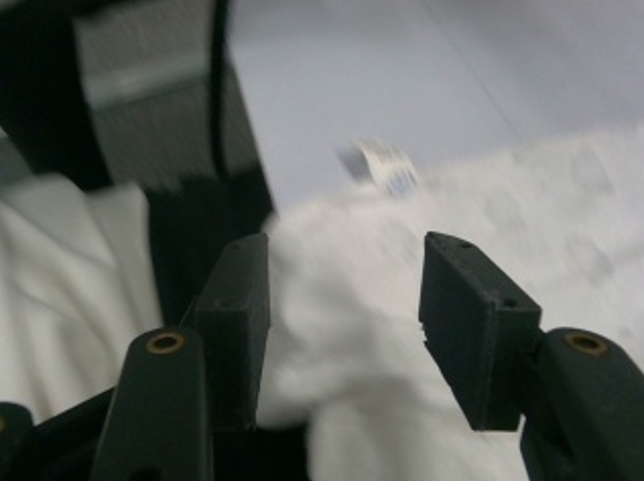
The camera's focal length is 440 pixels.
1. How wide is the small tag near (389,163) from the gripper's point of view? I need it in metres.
0.02 m
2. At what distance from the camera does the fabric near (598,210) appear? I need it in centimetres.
17 cm
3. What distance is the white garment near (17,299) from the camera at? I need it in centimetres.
19 cm
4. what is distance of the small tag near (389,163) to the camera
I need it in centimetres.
19 cm
